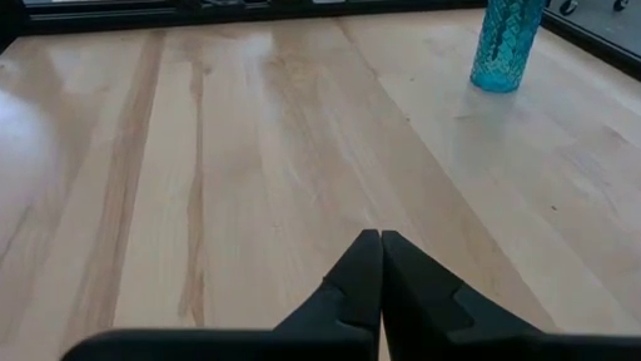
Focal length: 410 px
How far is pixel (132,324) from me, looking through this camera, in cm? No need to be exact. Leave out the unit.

22

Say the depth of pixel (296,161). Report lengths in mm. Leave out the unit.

332

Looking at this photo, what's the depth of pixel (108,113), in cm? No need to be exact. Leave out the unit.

39

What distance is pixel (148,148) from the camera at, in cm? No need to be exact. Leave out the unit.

35

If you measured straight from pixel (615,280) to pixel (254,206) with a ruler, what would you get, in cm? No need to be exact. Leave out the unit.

24

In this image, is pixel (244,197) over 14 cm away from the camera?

Yes.

